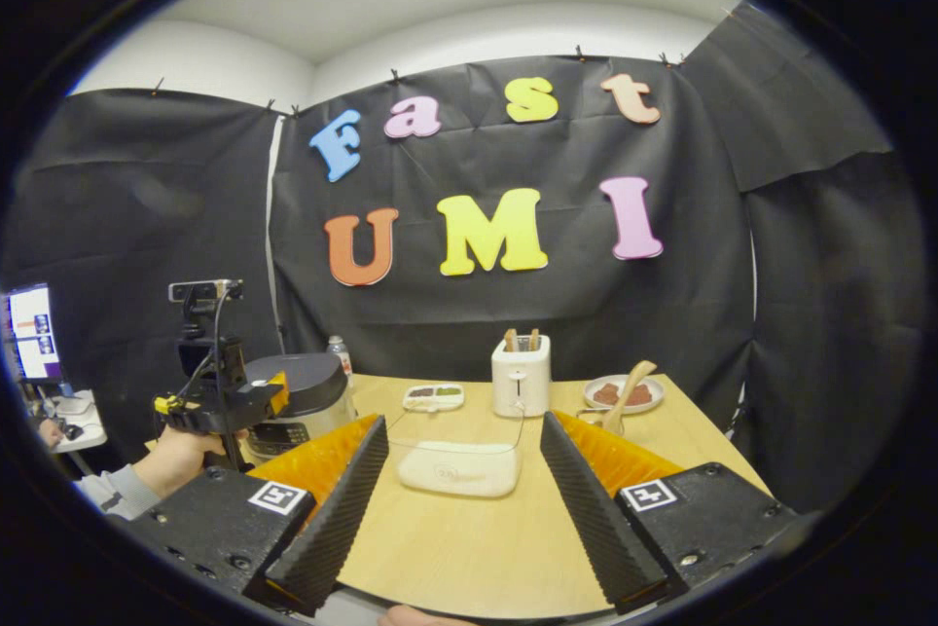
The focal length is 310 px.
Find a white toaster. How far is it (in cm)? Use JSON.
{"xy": [521, 366], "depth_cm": 63.6}
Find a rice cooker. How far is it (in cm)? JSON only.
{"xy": [318, 410], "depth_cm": 42.1}
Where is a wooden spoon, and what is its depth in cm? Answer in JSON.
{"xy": [612, 423], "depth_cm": 41.4}
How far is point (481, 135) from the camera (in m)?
1.005
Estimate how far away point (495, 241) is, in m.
1.016
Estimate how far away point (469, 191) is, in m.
1.033
